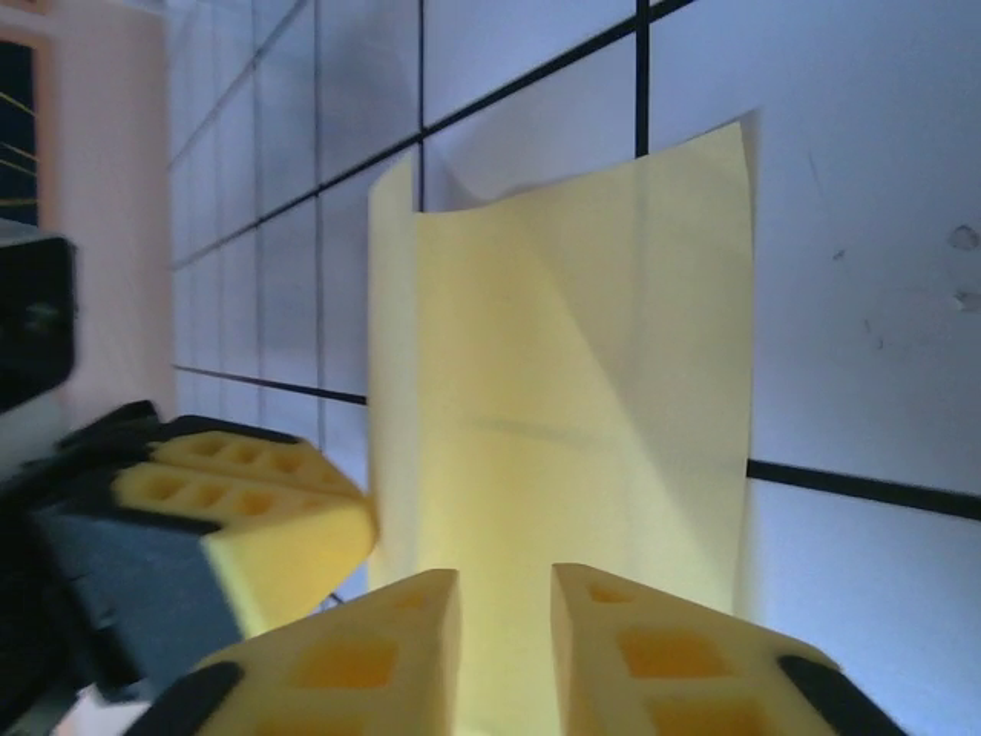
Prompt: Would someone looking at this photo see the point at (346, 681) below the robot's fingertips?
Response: yes

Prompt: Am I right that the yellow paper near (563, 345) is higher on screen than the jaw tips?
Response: yes

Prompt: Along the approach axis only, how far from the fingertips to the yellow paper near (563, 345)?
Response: 82 mm

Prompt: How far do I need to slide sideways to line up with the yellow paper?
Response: 17 mm right

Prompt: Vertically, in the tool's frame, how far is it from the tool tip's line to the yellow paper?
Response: 6 mm up

